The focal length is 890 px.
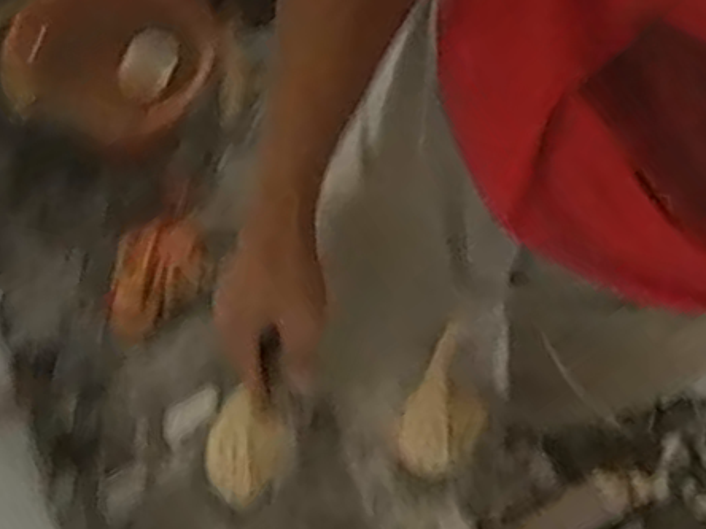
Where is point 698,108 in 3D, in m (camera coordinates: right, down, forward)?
(0.128, -0.057, 0.368)

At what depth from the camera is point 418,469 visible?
1349mm

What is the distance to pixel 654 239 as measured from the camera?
18.19 inches

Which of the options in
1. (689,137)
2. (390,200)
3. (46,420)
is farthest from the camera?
(46,420)

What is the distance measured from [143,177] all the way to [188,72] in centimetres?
21.4

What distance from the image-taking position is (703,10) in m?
0.351

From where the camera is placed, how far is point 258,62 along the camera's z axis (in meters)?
1.562

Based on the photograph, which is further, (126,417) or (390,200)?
(126,417)

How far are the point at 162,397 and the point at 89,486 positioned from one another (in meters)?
0.180

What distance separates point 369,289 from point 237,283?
598 mm

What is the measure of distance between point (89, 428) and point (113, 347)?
0.133 meters

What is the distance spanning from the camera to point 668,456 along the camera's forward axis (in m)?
1.403

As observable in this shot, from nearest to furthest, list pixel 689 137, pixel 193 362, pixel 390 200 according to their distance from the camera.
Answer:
pixel 689 137, pixel 390 200, pixel 193 362

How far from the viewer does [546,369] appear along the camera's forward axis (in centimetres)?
93.8

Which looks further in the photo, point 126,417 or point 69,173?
point 69,173

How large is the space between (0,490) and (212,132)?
784 mm

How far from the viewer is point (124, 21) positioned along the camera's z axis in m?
1.479

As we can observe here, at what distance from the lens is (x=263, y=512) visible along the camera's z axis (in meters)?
1.331

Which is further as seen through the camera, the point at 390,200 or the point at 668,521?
the point at 668,521

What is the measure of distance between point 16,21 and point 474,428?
0.906m

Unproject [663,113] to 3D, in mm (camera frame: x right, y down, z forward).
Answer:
(121, -58, 388)

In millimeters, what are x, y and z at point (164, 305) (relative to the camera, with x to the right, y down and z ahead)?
(-296, 64, 1377)

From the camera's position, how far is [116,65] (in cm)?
135.6
